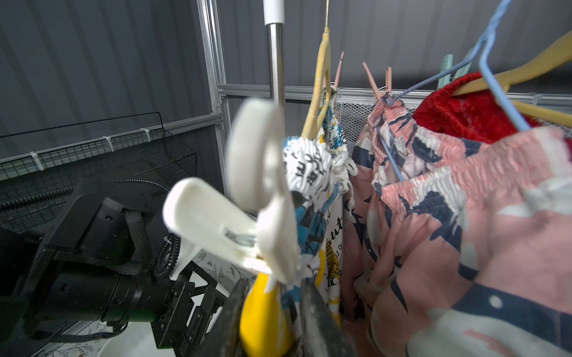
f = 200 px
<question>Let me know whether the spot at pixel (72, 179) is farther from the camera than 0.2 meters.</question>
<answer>yes</answer>
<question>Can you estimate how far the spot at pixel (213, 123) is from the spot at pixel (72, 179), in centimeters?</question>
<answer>~40.7 centimeters</answer>
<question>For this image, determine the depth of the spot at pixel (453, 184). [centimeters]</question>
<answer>~15.2 centimeters</answer>
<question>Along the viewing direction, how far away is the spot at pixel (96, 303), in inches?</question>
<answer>~7.1 inches</answer>
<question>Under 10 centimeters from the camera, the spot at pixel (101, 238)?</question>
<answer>no</answer>
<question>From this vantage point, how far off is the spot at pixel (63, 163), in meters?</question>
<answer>~0.433 meters</answer>
